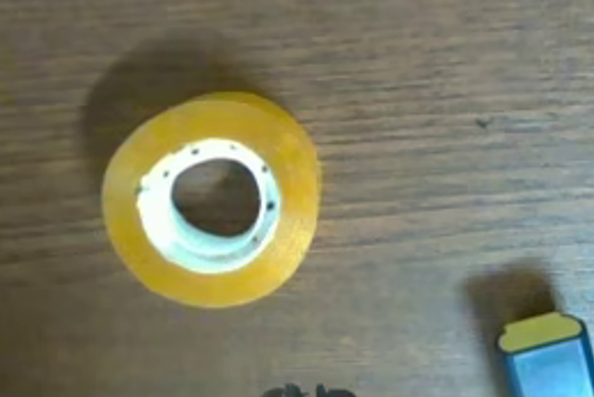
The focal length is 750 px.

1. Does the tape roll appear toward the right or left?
left
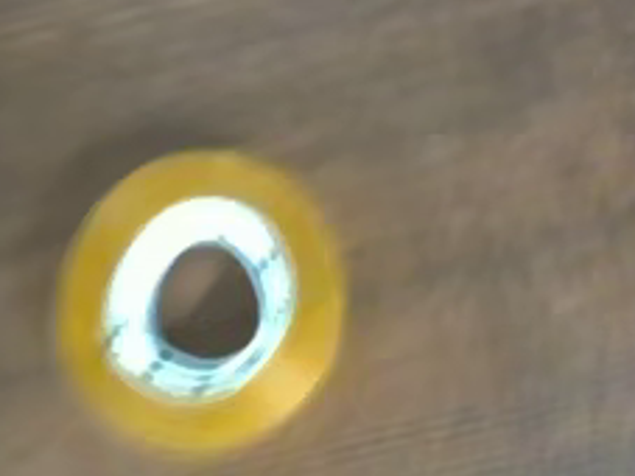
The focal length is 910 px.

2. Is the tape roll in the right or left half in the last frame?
left
